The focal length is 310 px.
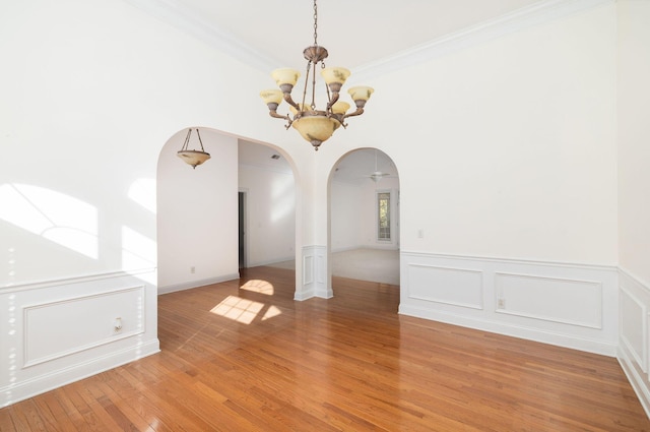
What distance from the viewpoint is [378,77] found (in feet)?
15.0

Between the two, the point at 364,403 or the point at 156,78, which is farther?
the point at 156,78

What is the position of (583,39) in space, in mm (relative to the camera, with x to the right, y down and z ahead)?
(2677, -1830, 3203)

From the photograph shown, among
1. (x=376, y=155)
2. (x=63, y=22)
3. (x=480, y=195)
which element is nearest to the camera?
(x=63, y=22)

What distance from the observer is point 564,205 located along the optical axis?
3338 millimetres

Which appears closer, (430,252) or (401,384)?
(401,384)

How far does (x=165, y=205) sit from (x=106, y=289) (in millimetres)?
3158

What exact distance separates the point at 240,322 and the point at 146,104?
2847 mm

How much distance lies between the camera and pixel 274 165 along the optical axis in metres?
9.14

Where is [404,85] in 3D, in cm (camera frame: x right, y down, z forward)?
(112, -183, 436)

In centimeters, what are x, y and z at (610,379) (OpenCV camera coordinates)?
(247, 141, 268)

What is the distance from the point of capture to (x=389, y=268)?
8.11 metres

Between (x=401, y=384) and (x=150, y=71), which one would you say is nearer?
(x=401, y=384)

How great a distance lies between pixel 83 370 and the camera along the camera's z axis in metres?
2.77

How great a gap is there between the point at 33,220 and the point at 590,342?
531 cm

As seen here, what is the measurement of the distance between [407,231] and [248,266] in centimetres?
556

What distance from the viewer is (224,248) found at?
6.86 m

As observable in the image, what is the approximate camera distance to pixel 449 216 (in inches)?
159

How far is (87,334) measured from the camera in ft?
9.23

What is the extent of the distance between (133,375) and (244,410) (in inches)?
49.0

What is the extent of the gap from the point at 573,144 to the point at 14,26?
5.16m

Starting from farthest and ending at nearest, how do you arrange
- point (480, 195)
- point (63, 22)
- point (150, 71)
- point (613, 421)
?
point (480, 195)
point (150, 71)
point (63, 22)
point (613, 421)

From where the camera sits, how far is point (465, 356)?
315 centimetres
